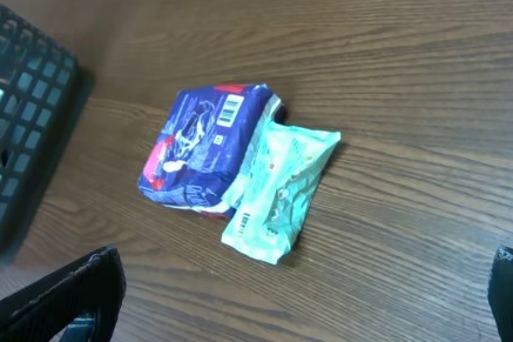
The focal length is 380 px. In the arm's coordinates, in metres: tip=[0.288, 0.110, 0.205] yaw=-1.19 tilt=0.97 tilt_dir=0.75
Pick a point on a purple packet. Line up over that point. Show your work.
Purple packet: at (196, 169)
Spot straight below the gripper: (446, 297)
Error right in the image ≈ -0.198 m
Error up in the image ≈ 0.109 m
Image right, in the arm's axes = (cos(yaw), sin(yaw)) = (cos(-1.19), sin(-1.19)) = (0.372, -0.928)
Image up, in the arm's axes = (-sin(yaw), cos(yaw)) = (0.928, 0.372)
Move = error right × image right + error up × image up = -0.198 × (0.372, -0.928) + 0.109 × (0.928, 0.372) = (0.027, 0.224) m
New position = tip + move = (0.288, 0.110) + (0.027, 0.224) = (0.315, 0.334) m
Distance to move = √(0.027² + 0.224²) = 0.226 m
Lined up before moving (within 0.02 m)? 0.226 ≥ 0.02, so no
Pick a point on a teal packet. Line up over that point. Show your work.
Teal packet: at (296, 148)
Spot straight below the gripper: (446, 297)
Error right in the image ≈ -0.106 m
Error up in the image ≈ 0.122 m
Image right, in the arm's axes = (cos(yaw), sin(yaw)) = (cos(-1.19), sin(-1.19)) = (0.372, -0.928)
Image up, in the arm's axes = (-sin(yaw), cos(yaw)) = (0.928, 0.372)
Move = error right × image right + error up × image up = -0.106 × (0.372, -0.928) + 0.122 × (0.928, 0.372) = (0.074, 0.144) m
New position = tip + move = (0.288, 0.110) + (0.074, 0.144) = (0.362, 0.254) m
Distance to move = √(0.074² + 0.144²) = 0.162 m
Lined up before moving (within 0.02 m)? 0.162 ≥ 0.02, so no
